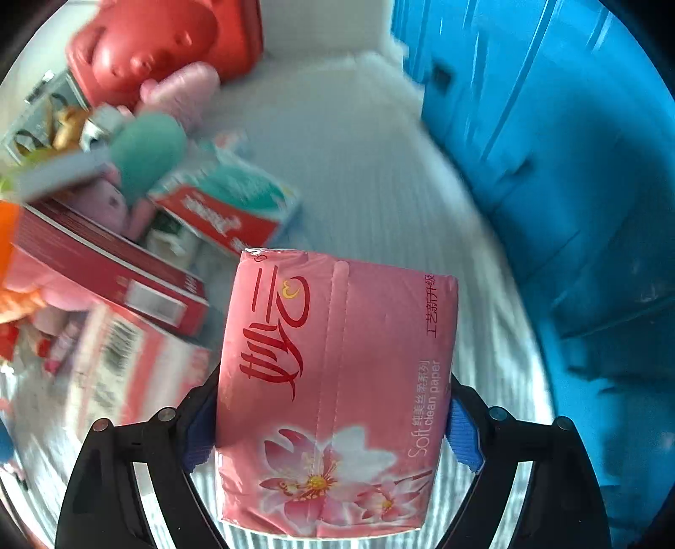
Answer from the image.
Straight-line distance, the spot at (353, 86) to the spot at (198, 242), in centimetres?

31.2 centimetres.

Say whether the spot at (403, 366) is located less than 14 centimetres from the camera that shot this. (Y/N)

Y.

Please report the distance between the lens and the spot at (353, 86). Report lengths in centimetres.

29.7 centimetres.

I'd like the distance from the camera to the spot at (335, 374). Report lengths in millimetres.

80 millimetres.

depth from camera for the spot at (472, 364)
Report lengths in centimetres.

17.1 centimetres.

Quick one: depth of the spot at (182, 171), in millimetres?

201 millimetres.

